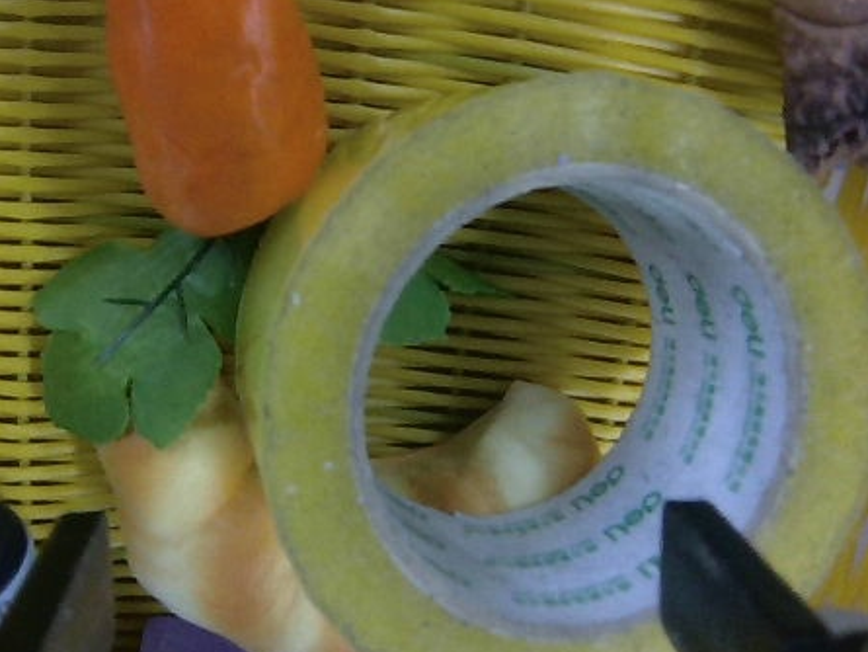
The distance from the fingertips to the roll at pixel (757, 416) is 0.072 m.
